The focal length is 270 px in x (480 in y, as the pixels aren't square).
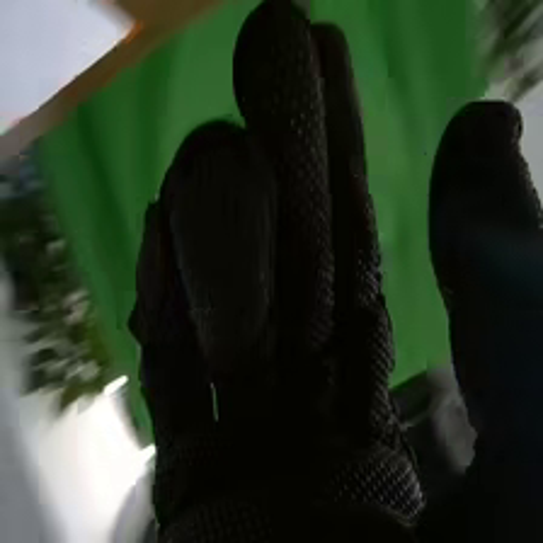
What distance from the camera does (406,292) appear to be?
4.467ft

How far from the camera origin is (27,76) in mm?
294

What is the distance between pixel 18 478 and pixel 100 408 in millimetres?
740

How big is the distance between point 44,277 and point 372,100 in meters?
2.685

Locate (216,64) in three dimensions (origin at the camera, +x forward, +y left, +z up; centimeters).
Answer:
(121.4, 25.5, 51.4)

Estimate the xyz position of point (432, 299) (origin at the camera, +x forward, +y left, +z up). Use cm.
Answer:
(135.2, -78.7, -8.3)

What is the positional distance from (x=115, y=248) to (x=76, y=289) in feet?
4.790

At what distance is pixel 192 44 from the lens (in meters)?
1.185

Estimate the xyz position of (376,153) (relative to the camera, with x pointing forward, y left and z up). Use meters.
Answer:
(1.246, -0.469, 0.297)

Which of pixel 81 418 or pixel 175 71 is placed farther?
pixel 81 418

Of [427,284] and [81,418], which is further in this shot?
[81,418]

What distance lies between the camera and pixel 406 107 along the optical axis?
1196 millimetres

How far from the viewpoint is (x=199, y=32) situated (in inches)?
46.42

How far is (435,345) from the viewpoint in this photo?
1.394 meters

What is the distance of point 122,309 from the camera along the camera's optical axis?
1.347 metres

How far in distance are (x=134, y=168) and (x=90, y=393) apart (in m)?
1.826

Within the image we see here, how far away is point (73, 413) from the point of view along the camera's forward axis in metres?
2.689

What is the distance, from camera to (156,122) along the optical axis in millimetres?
1237

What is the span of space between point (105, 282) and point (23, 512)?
2.029m

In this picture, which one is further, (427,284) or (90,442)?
(90,442)

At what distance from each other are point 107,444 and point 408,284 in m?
3.189
